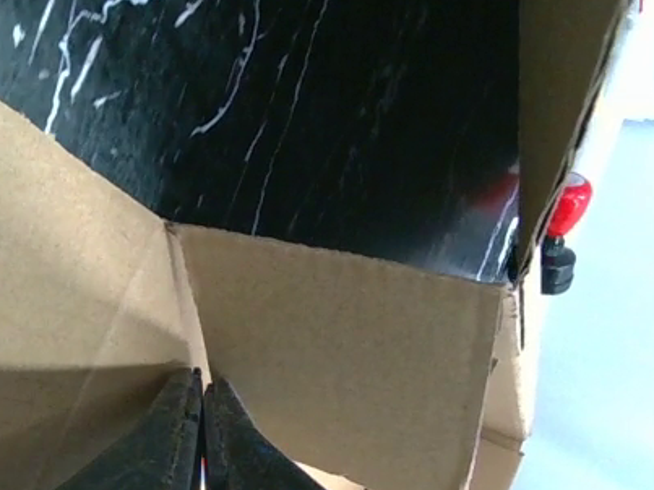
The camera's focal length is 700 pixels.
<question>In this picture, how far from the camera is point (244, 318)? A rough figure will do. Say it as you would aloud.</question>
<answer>Thirteen centimetres</answer>
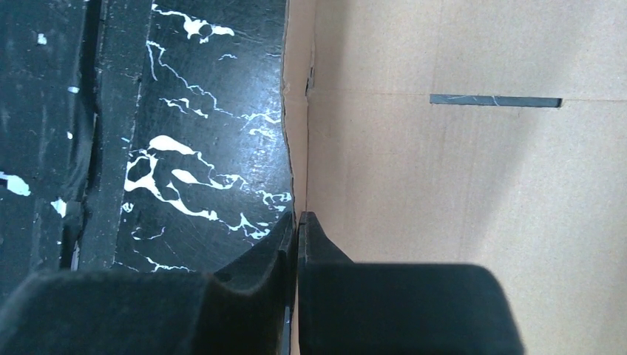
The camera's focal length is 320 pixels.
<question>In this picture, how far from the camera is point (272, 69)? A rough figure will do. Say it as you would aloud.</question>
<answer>Sixteen centimetres</answer>
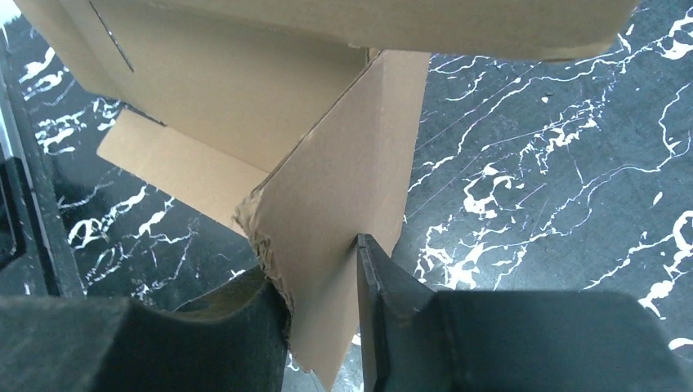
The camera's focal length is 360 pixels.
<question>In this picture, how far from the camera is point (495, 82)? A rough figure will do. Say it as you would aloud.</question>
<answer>Twenty-nine centimetres</answer>
